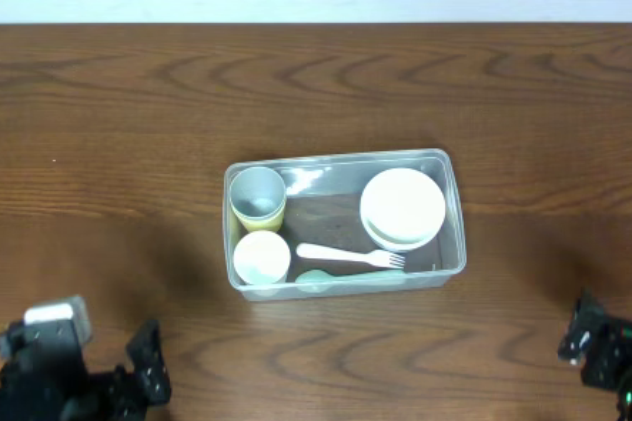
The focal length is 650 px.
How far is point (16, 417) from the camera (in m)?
0.428
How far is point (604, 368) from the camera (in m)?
0.595
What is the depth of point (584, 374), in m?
0.605
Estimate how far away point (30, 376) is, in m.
0.456
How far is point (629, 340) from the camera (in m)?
0.571
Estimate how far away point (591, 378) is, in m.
0.605
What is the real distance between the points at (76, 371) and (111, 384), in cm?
3.8
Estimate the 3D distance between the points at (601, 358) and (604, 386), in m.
0.035
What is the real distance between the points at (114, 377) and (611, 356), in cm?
43.5
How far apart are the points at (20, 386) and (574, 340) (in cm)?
47.5
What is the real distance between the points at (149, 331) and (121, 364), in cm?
4.8
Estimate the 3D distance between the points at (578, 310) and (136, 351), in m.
0.432
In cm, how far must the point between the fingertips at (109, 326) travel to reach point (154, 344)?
5.7
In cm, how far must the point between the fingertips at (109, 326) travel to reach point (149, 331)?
7.5
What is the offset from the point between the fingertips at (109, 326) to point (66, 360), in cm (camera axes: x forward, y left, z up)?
-8.0, 1.2, -2.1
